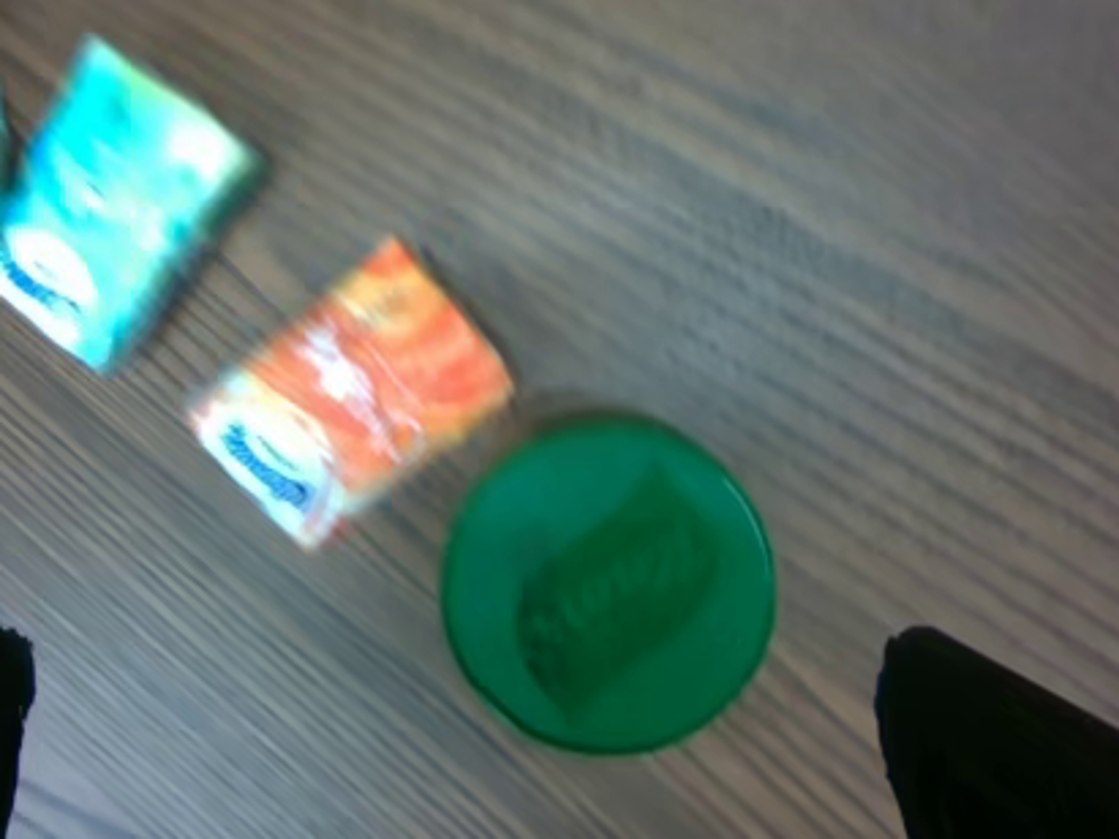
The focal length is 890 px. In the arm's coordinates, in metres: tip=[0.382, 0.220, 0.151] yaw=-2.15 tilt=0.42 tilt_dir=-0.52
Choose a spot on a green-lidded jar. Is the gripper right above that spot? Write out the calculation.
Green-lidded jar: pixel (608, 565)
Spot straight below the gripper: (483, 521)
Error right in the picture ≈ 0.024 m
Error up in the picture ≈ -0.009 m
Picture right, in the arm's axes = (cos(yaw), sin(yaw)) = (cos(-2.15), sin(-2.15)) = (-0.547, -0.837)
Picture up, in the arm's axes = (-sin(yaw), cos(yaw)) = (0.837, -0.547)
Move = error right × picture right + error up × picture up = 0.024 × (-0.547, -0.837) + (-0.009) × (0.837, -0.547) = (-0.021, -0.015) m
Goal = tip + move = (0.382, 0.220) + (-0.021, -0.015) = (0.361, 0.205) m
Length of the move = √((-0.021)² + (-0.015)²) = 0.026 m
Lined up (within 0.02 m)? 0.026 ≥ 0.02, so no
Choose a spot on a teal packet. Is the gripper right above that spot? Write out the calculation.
Teal packet: pixel (137, 172)
Spot straight below the gripper: (483, 521)
Error right in the picture ≈ -0.091 m
Error up in the picture ≈ 0.078 m
Picture right, in the arm's axes = (cos(yaw), sin(yaw)) = (cos(-2.15), sin(-2.15)) = (-0.547, -0.837)
Picture up, in the arm's axes = (-sin(yaw), cos(yaw)) = (0.837, -0.547)
Move = error right × picture right + error up × picture up = -0.091 × (-0.547, -0.837) + 0.078 × (0.837, -0.547) = (0.115, 0.034) m
Goal = tip + move = (0.382, 0.220) + (0.115, 0.034) = (0.497, 0.254) m
Length of the move = √(0.115² + 0.034²) = 0.120 m
Lined up (within 0.02 m)? 0.120 ≥ 0.02, so no
